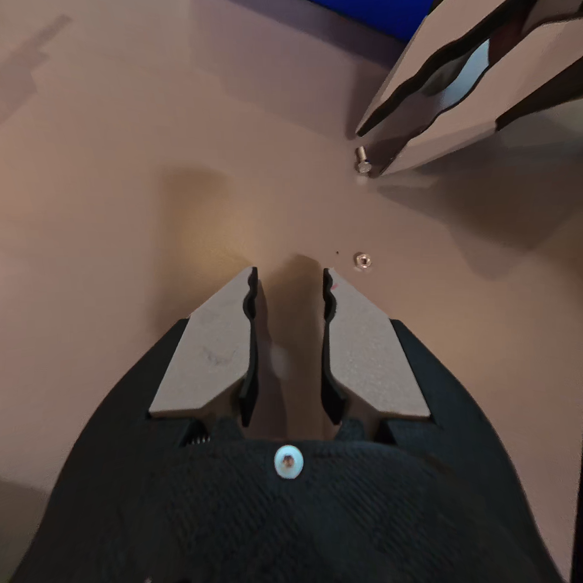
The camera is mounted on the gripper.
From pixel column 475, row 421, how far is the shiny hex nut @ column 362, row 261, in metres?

0.124

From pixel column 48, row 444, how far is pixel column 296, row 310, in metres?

0.153

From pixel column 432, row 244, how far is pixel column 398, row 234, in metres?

0.027

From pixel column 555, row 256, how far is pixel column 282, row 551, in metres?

0.261

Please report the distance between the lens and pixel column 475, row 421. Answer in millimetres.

61

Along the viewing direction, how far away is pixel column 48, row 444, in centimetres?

13.0

